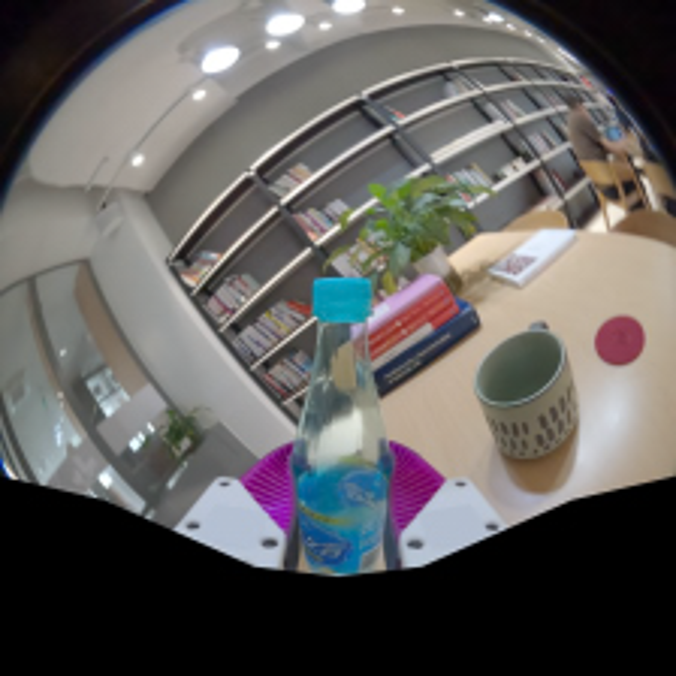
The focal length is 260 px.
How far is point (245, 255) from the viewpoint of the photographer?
208.7 cm

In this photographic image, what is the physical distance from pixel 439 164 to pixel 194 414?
3158 mm

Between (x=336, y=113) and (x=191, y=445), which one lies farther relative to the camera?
(x=191, y=445)

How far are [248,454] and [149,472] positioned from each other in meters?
1.033

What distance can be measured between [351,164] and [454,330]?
192.1 cm

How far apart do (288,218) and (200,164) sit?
1.281 meters

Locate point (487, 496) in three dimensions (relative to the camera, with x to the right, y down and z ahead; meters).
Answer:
(0.140, 0.151, 0.184)

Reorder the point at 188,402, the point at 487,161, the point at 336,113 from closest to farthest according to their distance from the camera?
1. the point at 336,113
2. the point at 487,161
3. the point at 188,402

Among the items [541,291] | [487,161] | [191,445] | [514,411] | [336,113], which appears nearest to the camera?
[514,411]

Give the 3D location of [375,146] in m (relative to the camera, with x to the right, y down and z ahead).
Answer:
(0.292, -1.530, 1.691)

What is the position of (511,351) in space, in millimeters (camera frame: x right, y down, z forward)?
(172, 14, 223)

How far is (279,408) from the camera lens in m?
2.231

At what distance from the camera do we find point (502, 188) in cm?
170.3

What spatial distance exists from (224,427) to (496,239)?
2.493m

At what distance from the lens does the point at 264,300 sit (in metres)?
2.203

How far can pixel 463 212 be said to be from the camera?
527 millimetres

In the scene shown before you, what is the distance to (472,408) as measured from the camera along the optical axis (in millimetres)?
304

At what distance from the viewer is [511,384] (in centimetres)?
22.9

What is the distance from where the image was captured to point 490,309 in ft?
1.542

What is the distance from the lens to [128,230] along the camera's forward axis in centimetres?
167.7

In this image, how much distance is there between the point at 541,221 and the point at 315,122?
1.692m

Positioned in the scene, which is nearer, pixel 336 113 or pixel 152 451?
pixel 336 113

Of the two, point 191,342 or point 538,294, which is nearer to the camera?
point 538,294
